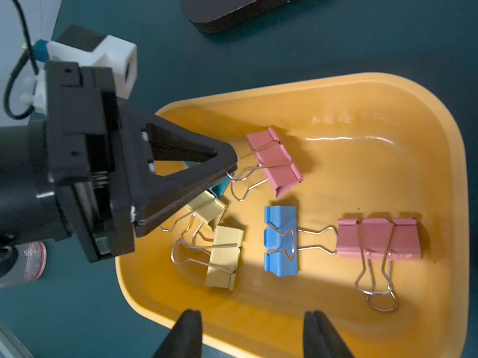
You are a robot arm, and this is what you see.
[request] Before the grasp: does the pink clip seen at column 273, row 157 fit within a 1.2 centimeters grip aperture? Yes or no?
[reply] no
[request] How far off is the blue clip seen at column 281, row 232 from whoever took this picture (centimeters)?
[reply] 22
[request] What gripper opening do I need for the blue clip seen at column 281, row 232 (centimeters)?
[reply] 3
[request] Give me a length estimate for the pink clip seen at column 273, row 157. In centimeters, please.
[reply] 5
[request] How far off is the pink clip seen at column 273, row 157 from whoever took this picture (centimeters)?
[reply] 22
